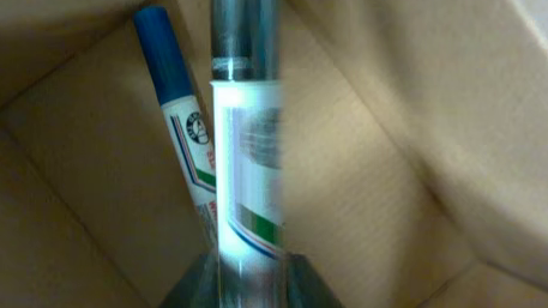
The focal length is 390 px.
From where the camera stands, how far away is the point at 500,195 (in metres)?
0.134

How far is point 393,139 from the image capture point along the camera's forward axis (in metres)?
0.174

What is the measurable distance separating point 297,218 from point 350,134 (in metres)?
0.044

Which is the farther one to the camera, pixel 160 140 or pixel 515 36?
pixel 160 140

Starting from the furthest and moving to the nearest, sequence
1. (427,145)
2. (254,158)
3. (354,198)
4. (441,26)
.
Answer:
1. (354,198)
2. (427,145)
3. (441,26)
4. (254,158)

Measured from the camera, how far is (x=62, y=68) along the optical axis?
0.157 metres

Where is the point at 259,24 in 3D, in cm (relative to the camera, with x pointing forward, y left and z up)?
(7.3, 0.3, 2.5)

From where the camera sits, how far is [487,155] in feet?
0.405

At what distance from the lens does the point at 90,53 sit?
15.8 centimetres

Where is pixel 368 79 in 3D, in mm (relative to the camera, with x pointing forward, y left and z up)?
(154, -37, 29)

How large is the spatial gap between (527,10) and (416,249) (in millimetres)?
126

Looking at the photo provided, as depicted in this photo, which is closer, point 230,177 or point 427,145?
point 230,177

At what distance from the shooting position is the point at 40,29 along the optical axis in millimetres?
120

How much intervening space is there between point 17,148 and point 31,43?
0.168ft

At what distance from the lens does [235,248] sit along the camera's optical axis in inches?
3.17

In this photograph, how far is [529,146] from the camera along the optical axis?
10.6 centimetres

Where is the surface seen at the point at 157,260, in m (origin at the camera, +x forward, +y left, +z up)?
(0.167, 0.050, -0.046)

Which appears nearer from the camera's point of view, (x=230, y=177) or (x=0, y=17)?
(x=230, y=177)

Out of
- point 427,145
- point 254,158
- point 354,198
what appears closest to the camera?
point 254,158

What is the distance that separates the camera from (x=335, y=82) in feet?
0.562

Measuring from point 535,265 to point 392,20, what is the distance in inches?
4.12

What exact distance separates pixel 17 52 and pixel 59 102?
3.6 cm
